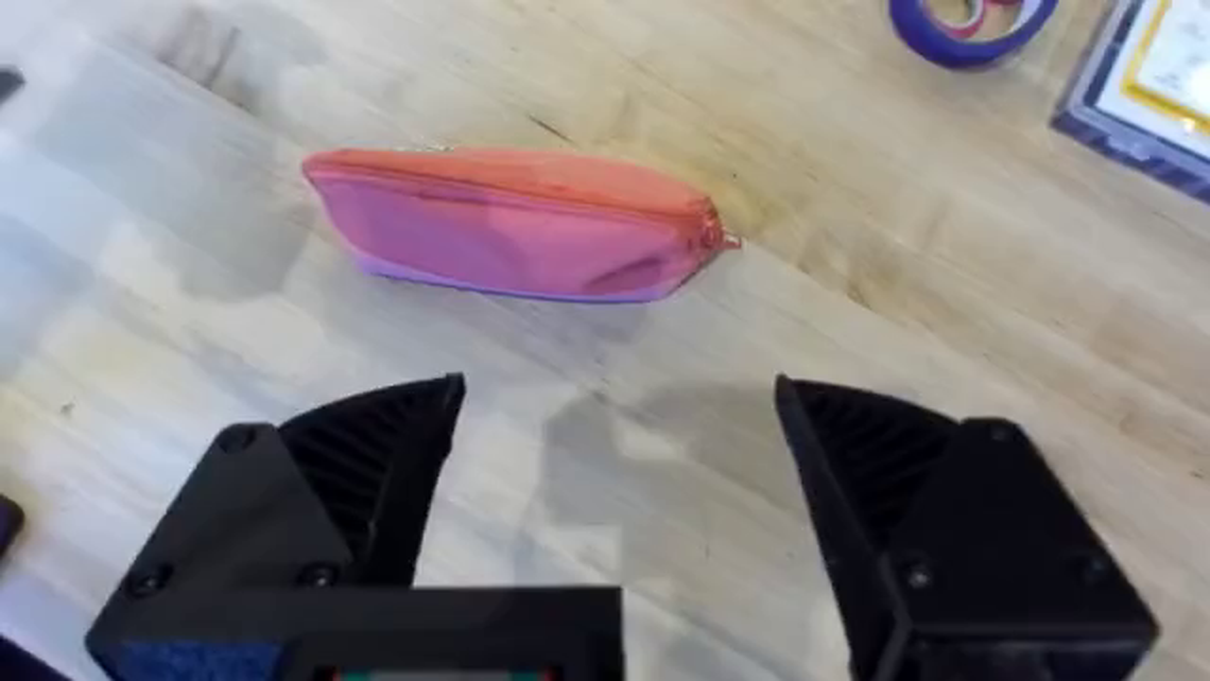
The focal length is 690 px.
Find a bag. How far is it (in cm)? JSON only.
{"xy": [511, 224], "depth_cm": 35.8}
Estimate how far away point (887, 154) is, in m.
0.44
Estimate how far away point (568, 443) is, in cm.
43.4
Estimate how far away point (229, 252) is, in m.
0.45
